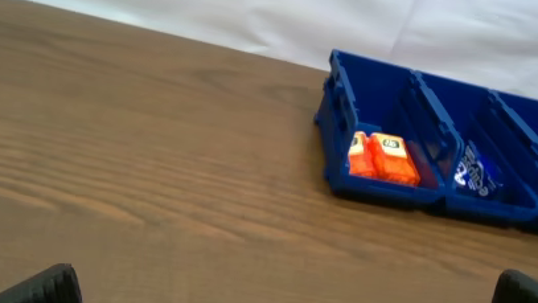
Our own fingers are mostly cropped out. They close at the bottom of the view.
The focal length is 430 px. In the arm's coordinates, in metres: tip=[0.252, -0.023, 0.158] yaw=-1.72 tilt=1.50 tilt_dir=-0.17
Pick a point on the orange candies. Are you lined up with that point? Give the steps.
Orange candies: pixel (384, 158)
Going straight down, the gripper lands: below the image
Offset right in the image ≈ 0.118 m
Offset up in the image ≈ 0.281 m
Image right, in the arm's axes = (cos(yaw), sin(yaw)) = (cos(-1.72), sin(-1.72)) = (-0.149, -0.989)
Image up, in the arm's axes = (-sin(yaw), cos(yaw)) = (0.989, -0.149)
Move = offset right × image right + offset up × image up = 0.118 × (-0.149, -0.989) + 0.281 × (0.989, -0.149) = (0.260, -0.159) m
Target = tip + move = (0.252, -0.023) + (0.260, -0.159) = (0.512, -0.182) m
Distance to move = √(0.260² + (-0.159)²) = 0.305 m
Lined up (within 0.02 m)? 0.305 ≥ 0.02, so no
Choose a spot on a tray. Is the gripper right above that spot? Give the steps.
Tray: pixel (378, 192)
Going straight down, the gripper lands: below the image
Offset right in the image ≈ 0.112 m
Offset up in the image ≈ 0.240 m
Image right, in the arm's axes = (cos(yaw), sin(yaw)) = (cos(-1.72), sin(-1.72)) = (-0.149, -0.989)
Image up, in the arm's axes = (-sin(yaw), cos(yaw)) = (0.989, -0.149)
Move = offset right × image right + offset up × image up = 0.112 × (-0.149, -0.989) + 0.240 × (0.989, -0.149) = (0.221, -0.147) m
Target = tip + move = (0.252, -0.023) + (0.221, -0.147) = (0.473, -0.170) m
Distance to move = √(0.221² + (-0.147)²) = 0.265 m
Lined up (within 0.02 m)? 0.265 ≥ 0.02, so no
